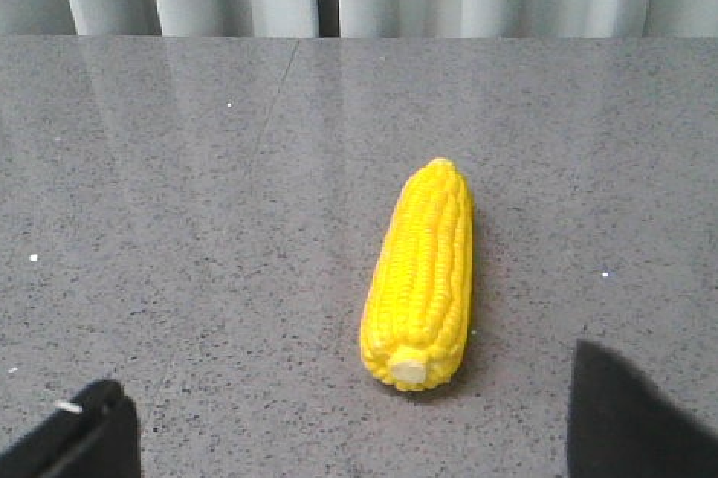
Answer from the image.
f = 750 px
Looking at the image, how far left or right of the fingertips is the corn? Reply in plain English.
Answer: It comes to 29 millimeters to the right.
How far must I push the gripper forward so the fingertips line up with the corn? Reply in plain English.
Answer: Estimated 210 millimeters.
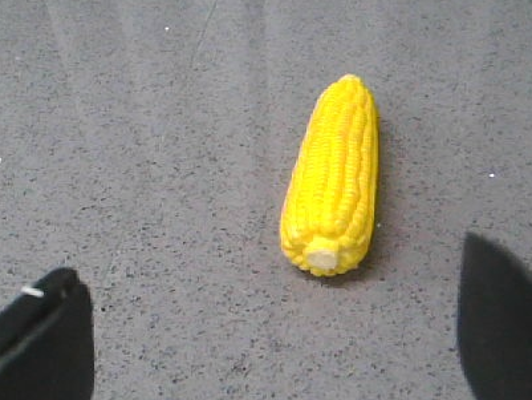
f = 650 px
Looking at the image, how far left or right of the fingertips is the corn? Reply in plain English.
Answer: It comes to 28 millimeters to the right.
How far must I push the gripper forward so the fingertips line up with the corn? Reply in plain English.
Answer: Estimated 207 millimeters.
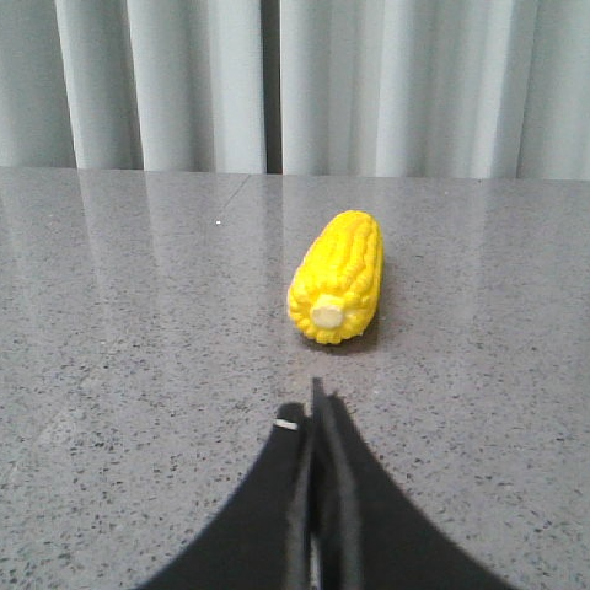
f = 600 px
Looking at the image, how far left or right of the fingertips is the corn? Reply in plain English.
Answer: It comes to 13 millimeters to the right.
How far must I push the gripper forward so the fingertips line up with the corn? Reply in plain English.
Answer: Estimated 203 millimeters.
